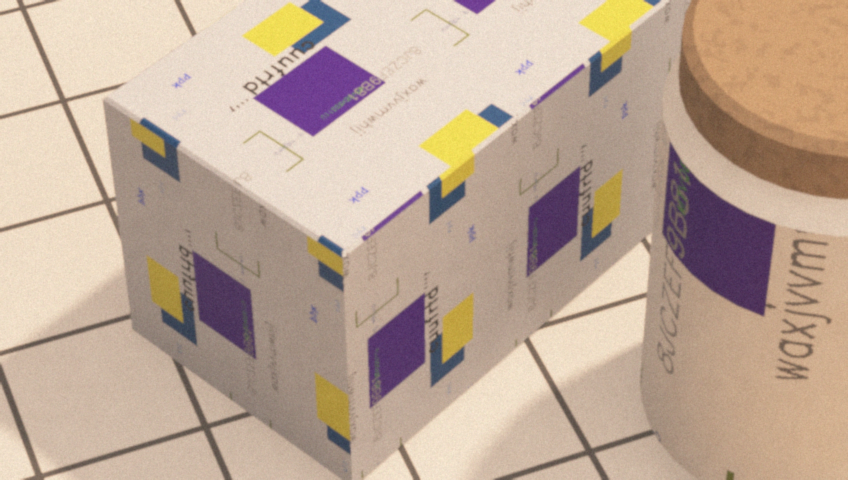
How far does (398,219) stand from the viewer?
0.52m

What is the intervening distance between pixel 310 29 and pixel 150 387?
9.0cm

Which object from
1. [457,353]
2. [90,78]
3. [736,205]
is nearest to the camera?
[736,205]

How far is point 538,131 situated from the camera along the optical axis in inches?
21.55

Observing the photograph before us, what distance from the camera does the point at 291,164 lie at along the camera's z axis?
20.81 inches

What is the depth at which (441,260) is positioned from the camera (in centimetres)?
54.3

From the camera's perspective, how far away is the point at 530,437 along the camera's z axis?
573 millimetres

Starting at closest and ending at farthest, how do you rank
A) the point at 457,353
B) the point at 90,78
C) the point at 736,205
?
the point at 736,205, the point at 457,353, the point at 90,78

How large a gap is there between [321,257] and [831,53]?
10.7 centimetres

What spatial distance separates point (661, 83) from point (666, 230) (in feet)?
0.22

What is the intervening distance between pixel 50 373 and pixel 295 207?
9.6 centimetres

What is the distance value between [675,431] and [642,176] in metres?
0.07

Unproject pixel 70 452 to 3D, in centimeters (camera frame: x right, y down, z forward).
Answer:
(-7.7, 4.6, 57.1)

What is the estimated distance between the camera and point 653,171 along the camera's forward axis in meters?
0.60

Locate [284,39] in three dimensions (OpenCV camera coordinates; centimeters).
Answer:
(-3.0, -4.3, 55.5)

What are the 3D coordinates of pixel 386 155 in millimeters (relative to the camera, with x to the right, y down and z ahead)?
(-8, -17, 530)

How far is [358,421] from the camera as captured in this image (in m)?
0.55

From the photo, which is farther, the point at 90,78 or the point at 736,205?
the point at 90,78

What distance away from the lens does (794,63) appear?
0.49 meters

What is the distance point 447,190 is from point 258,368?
0.06 meters

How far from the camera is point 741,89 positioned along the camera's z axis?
0.49 m

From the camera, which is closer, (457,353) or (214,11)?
(457,353)

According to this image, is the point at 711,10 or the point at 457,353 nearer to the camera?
the point at 711,10
